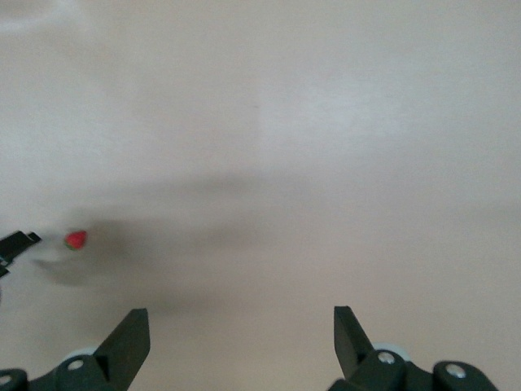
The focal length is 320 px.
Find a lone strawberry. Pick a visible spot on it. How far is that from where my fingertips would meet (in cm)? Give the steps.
Where the fingertips would meet: at (241, 311), depth ≈ 16.4 cm
Lone strawberry: at (76, 239), depth ≈ 57.4 cm
Ahead = object depth - fingertip depth = 57.4 - 16.4 = 41.0 cm
Right of the fingertips ≈ -33.2 cm
Down from the fingertips ≈ 1.8 cm
Total distance = √(ahead² + right² + down²) = √(41.0² + (-33.2)² + 1.8²) = 52.8 cm
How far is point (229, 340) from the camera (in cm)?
59.7
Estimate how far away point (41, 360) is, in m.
0.633
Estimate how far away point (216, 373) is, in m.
0.612
